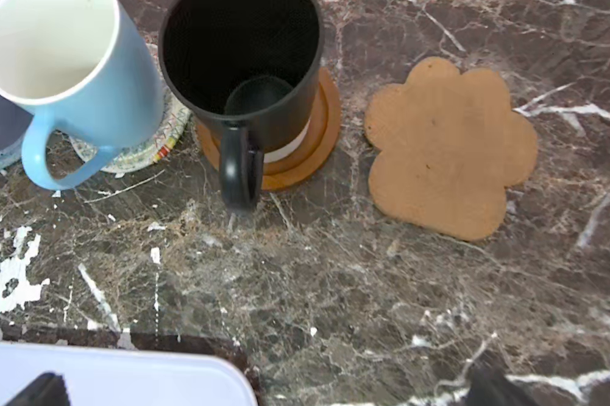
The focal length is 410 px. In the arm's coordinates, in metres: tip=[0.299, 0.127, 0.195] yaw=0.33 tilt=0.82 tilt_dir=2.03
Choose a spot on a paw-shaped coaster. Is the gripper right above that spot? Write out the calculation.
Paw-shaped coaster: pixel (454, 140)
Where the gripper would land: (300, 342)
Offset right in the picture ≈ 0.113 m
Offset up in the picture ≈ 0.123 m
Picture right, in the arm's axes = (cos(yaw), sin(yaw)) = (cos(0.33), sin(0.33)) = (0.946, 0.324)
Picture up, in the arm's axes = (-sin(yaw), cos(yaw)) = (-0.324, 0.946)
Move = offset right × picture right + offset up × picture up = 0.113 × (0.946, 0.324) + 0.123 × (-0.324, 0.946) = (0.067, 0.153) m
New position = tip + move = (0.299, 0.127) + (0.067, 0.153) = (0.366, 0.280) m
Length of the move = √(0.067² + 0.153²) = 0.167 m
Lined up (within 0.02 m)? 0.167 ≥ 0.02, so no
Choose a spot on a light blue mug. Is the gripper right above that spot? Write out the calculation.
Light blue mug: pixel (68, 64)
Where the gripper would land: (300, 342)
Offset right in the picture ≈ -0.150 m
Offset up in the picture ≈ 0.170 m
Picture right, in the arm's axes = (cos(yaw), sin(yaw)) = (cos(0.33), sin(0.33)) = (0.946, 0.324)
Picture up, in the arm's axes = (-sin(yaw), cos(yaw)) = (-0.324, 0.946)
Move = offset right × picture right + offset up × picture up = -0.150 × (0.946, 0.324) + 0.170 × (-0.324, 0.946) = (-0.197, 0.112) m
New position = tip + move = (0.299, 0.127) + (-0.197, 0.112) = (0.102, 0.239) m
Length of the move = √((-0.197)² + 0.112²) = 0.227 m
Lined up (within 0.02 m)? 0.227 ≥ 0.02, so no
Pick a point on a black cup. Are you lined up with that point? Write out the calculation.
Black cup: pixel (242, 31)
Where the gripper would land: (300, 342)
Offset right in the picture ≈ -0.027 m
Offset up in the picture ≈ 0.175 m
Picture right, in the arm's axes = (cos(yaw), sin(yaw)) = (cos(0.33), sin(0.33)) = (0.946, 0.324)
Picture up, in the arm's axes = (-sin(yaw), cos(yaw)) = (-0.324, 0.946)
Move = offset right × picture right + offset up × picture up = -0.027 × (0.946, 0.324) + 0.175 × (-0.324, 0.946) = (-0.082, 0.157) m
New position = tip + move = (0.299, 0.127) + (-0.082, 0.157) = (0.217, 0.284) m
Length of the move = √((-0.082)² + 0.157²) = 0.177 m
Lined up (within 0.02 m)? 0.177 ≥ 0.02, so no
